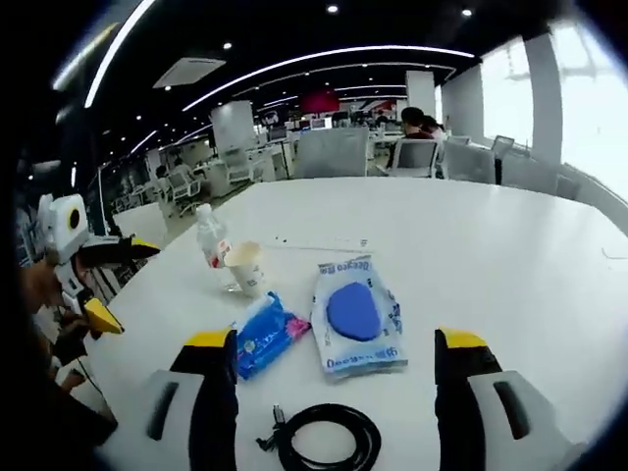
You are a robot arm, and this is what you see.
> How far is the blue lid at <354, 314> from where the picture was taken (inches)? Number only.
11.8
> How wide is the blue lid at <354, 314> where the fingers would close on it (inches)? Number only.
3.0
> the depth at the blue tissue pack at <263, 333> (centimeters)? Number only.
27.0
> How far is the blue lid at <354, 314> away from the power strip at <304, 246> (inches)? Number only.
9.7
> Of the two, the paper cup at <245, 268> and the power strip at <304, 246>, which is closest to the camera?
paper cup
